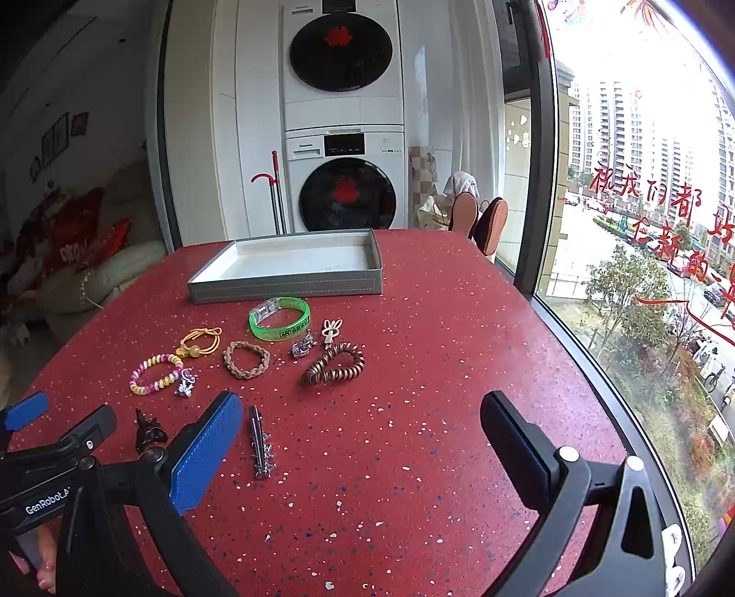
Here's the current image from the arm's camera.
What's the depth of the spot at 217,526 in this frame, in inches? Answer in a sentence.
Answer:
The spot at 217,526 is at a depth of 5.0 in.
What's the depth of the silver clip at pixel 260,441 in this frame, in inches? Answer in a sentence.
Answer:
The silver clip at pixel 260,441 is at a depth of 7.2 in.
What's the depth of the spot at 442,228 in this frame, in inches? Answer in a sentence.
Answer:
The spot at 442,228 is at a depth of 45.3 in.
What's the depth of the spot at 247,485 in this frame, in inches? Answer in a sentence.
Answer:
The spot at 247,485 is at a depth of 6.2 in.
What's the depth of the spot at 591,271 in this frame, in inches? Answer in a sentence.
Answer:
The spot at 591,271 is at a depth of 37.7 in.
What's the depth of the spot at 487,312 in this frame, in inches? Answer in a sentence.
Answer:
The spot at 487,312 is at a depth of 13.2 in.
